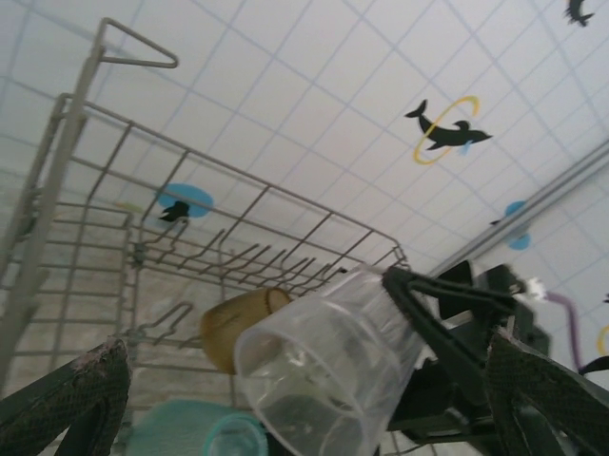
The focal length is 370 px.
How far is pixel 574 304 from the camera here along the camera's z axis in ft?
2.298

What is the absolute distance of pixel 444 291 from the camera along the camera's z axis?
21.5 cm

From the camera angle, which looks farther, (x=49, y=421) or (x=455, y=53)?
(x=455, y=53)

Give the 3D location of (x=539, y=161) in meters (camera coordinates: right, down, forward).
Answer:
(0.448, -0.131, 0.702)

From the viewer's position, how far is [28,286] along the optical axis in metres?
0.135

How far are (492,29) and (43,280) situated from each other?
0.604 metres

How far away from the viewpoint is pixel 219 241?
59.8 centimetres

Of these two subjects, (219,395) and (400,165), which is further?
(400,165)

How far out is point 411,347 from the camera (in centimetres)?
20.5

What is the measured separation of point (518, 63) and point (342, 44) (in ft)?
0.904

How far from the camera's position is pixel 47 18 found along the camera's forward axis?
35.0cm

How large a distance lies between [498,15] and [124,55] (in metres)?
0.452

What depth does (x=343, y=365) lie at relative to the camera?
0.172m

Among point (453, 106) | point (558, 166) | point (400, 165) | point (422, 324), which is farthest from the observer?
point (558, 166)

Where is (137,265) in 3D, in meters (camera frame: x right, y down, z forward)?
(-0.185, 0.040, 0.414)

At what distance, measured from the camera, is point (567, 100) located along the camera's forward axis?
60.6 cm

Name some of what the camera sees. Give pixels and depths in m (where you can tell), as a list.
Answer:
- amber cup [228,328]: 0.350 m
- held cup [328,380]

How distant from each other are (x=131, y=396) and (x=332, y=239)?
17.69 inches
